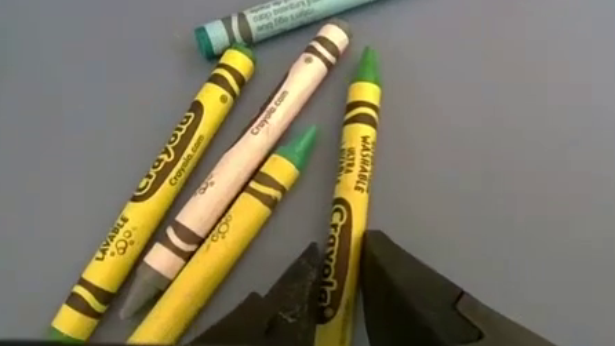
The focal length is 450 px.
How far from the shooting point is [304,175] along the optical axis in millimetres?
105

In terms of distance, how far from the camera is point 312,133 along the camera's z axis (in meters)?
0.105

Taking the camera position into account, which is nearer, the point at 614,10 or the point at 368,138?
the point at 368,138

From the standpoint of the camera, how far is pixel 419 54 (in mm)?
117

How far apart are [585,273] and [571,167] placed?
0.025m

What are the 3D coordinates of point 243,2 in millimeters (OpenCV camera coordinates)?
(-17, -45, 116)

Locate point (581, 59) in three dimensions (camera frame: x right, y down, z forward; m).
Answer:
(0.071, -0.029, 0.119)

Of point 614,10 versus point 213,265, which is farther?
point 614,10

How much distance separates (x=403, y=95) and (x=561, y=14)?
51mm

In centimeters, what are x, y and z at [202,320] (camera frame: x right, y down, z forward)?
(-2.2, 3.1, 9.3)

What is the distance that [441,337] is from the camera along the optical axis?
0.062 m

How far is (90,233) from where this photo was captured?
97 millimetres

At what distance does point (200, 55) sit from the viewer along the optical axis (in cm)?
11.1

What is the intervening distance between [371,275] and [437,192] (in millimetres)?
29

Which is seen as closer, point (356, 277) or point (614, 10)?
point (356, 277)

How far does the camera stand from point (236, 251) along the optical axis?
0.094 m

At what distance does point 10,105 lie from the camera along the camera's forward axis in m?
0.102

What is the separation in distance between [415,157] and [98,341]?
0.269 feet

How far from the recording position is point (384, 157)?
10.9 centimetres
